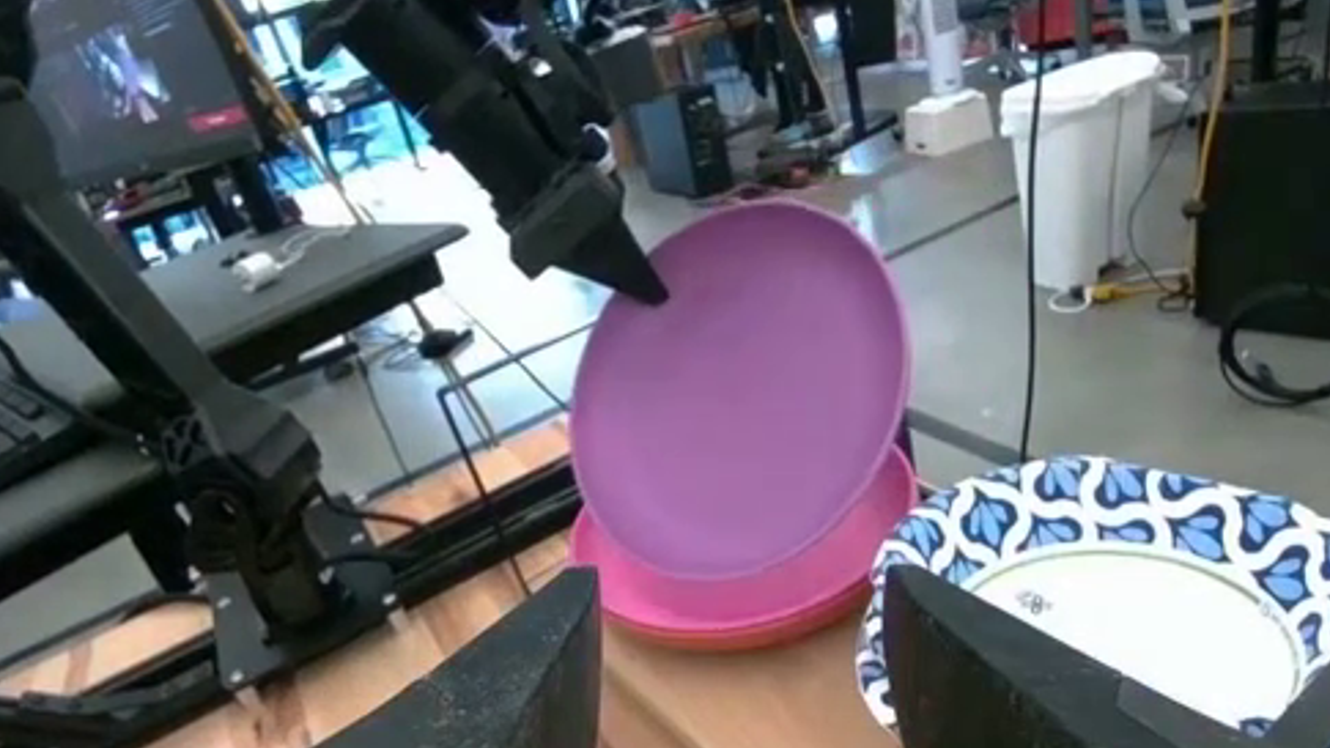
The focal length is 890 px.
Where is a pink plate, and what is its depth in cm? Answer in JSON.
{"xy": [739, 401], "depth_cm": 46.3}
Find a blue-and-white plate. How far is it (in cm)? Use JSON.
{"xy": [1183, 574], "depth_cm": 38.9}
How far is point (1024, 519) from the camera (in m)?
0.42
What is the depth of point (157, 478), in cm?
84.7
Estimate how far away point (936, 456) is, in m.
2.16
